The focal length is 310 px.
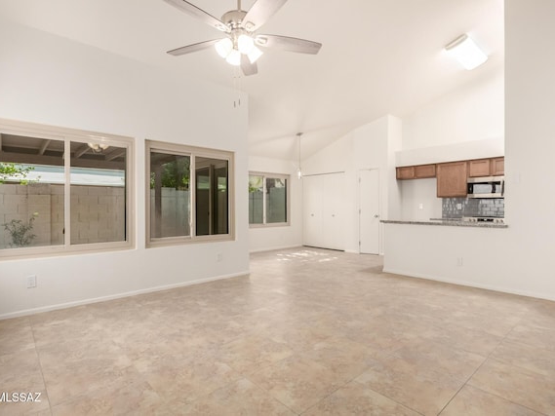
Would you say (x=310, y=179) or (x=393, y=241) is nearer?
(x=393, y=241)

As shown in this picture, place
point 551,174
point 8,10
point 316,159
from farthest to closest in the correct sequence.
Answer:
point 316,159 > point 551,174 > point 8,10

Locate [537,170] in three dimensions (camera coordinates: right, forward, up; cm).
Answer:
(326, 401, 48)

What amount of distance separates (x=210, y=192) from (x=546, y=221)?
182 inches

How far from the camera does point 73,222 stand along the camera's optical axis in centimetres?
371

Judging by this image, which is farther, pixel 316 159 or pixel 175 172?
pixel 316 159

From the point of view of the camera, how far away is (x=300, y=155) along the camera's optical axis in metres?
8.80

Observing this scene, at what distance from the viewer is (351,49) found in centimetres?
460

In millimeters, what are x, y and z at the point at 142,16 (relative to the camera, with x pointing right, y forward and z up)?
(-1443, 3309, 2058)

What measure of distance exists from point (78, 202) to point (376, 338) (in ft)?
12.0

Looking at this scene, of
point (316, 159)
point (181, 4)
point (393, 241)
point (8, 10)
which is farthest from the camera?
point (316, 159)

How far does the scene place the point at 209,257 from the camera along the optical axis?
4.88m

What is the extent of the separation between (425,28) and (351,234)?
189 inches

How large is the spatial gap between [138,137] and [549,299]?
5.57 meters

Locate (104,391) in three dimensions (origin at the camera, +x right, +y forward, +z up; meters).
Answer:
(-1.10, 1.96, -1.17)

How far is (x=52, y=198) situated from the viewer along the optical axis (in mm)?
3576

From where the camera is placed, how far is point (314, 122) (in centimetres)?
690

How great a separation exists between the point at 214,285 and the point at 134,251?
4.01 feet

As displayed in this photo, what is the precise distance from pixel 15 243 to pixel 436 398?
4171mm

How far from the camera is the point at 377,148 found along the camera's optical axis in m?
7.42

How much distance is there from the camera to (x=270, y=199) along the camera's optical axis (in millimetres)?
8654

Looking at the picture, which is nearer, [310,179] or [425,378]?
[425,378]

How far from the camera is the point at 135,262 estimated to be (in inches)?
162
